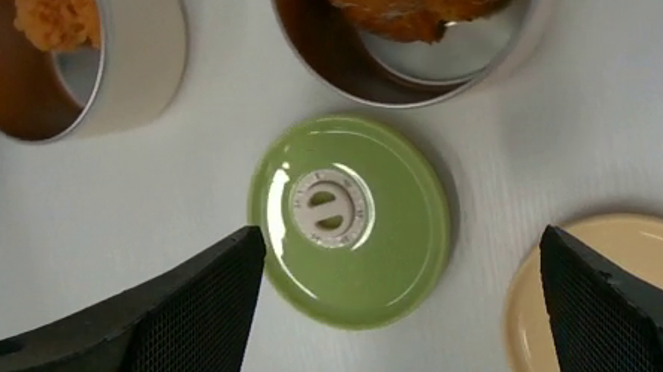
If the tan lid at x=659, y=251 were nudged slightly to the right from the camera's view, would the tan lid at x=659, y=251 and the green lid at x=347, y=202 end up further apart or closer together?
Further apart.

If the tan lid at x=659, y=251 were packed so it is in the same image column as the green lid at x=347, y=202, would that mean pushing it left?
Yes.

